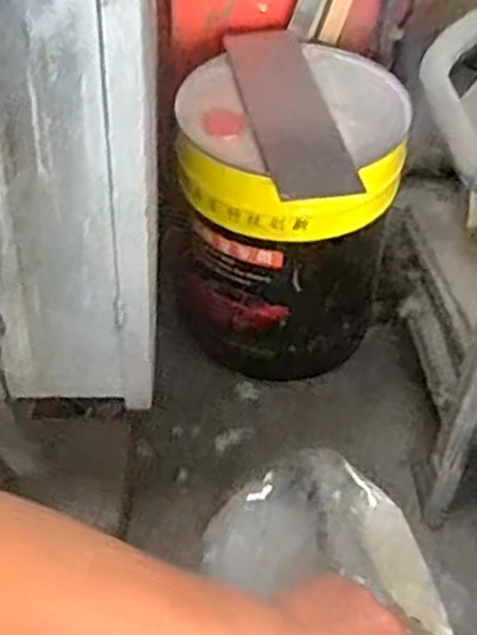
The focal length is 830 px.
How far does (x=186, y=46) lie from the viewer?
1105 millimetres

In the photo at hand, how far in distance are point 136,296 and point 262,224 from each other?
8.90 inches

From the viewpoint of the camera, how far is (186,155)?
949 mm

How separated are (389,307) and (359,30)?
0.36m

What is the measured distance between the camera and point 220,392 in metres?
1.10

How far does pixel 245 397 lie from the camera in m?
1.10

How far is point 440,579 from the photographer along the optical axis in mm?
918

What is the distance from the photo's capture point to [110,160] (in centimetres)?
64.8

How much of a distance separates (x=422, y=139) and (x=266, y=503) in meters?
0.78

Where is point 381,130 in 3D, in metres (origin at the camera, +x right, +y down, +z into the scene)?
(0.167, -0.218, 1.002)

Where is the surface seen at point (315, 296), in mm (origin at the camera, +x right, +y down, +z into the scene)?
(93, -23, 1022)

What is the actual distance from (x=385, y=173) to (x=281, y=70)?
187 millimetres

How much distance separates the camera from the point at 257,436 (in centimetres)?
106.6

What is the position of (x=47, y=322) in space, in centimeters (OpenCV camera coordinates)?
(-17.6, 0.6, 76.4)

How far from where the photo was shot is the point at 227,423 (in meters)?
1.08

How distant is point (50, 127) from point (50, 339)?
0.23m

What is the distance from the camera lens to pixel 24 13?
570 millimetres
